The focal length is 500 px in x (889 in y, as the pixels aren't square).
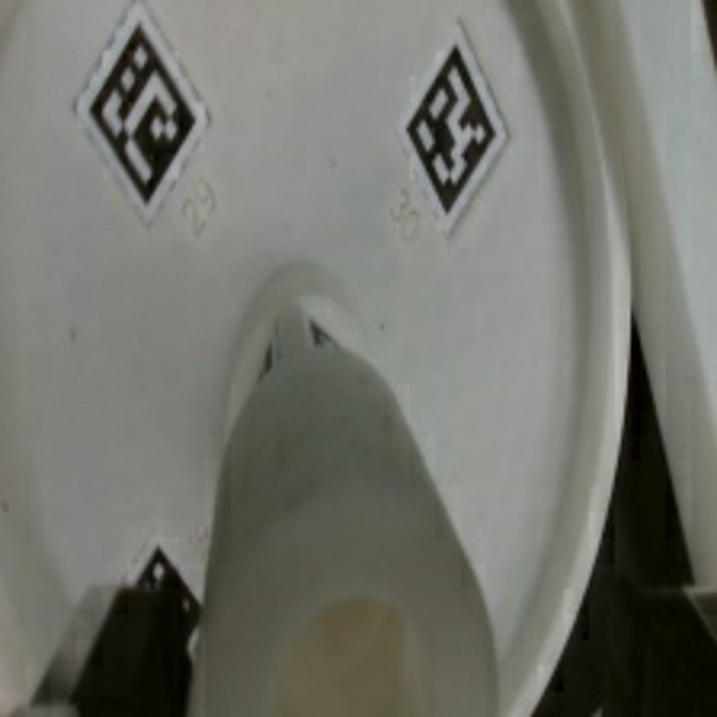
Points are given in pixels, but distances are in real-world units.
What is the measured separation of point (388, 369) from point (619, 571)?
10.2 cm

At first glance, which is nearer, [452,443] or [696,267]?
[696,267]

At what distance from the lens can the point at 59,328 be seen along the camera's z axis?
0.473 feet

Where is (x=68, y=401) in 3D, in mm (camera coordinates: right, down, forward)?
(-86, 8, 148)

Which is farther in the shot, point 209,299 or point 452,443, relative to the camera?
point 452,443

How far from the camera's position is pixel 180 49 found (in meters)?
0.14

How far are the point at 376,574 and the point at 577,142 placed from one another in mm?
122

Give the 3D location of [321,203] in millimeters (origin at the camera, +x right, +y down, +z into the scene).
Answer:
(-13, -25, 151)

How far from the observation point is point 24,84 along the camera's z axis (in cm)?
13.3

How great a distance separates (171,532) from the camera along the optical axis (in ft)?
0.52

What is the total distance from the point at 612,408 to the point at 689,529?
49 mm

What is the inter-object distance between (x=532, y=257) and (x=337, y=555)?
0.12 m

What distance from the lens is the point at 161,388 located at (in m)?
0.15

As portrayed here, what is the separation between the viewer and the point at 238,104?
0.14 m

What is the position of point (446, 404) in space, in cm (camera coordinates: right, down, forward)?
(2.8, 1.0, 16.8)

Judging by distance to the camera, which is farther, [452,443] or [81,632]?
[452,443]

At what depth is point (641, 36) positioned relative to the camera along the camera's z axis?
13.3 cm

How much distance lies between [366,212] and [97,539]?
0.327ft

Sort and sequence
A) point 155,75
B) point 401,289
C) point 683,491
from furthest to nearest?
point 683,491 > point 401,289 > point 155,75

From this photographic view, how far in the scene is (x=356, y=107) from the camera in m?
0.15

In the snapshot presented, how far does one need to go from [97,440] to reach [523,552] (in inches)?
5.57

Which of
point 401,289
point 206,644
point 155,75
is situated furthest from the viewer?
point 401,289

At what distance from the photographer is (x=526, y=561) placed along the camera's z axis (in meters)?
0.18
